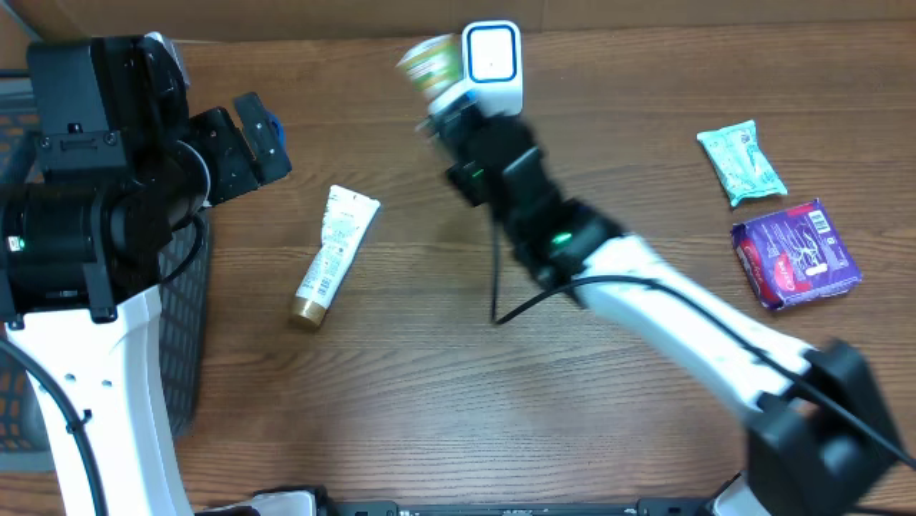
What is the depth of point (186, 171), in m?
0.441
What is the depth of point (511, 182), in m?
0.562
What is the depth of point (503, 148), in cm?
56.4
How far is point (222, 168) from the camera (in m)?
0.495
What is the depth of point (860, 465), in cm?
44.3
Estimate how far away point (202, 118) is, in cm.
48.3
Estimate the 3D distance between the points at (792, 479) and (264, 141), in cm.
44.1
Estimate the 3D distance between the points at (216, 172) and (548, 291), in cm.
29.1
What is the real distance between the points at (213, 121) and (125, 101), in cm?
10.4
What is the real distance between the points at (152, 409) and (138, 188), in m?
0.125
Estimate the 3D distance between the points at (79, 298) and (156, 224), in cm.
5.8
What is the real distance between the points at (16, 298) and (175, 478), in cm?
14.0
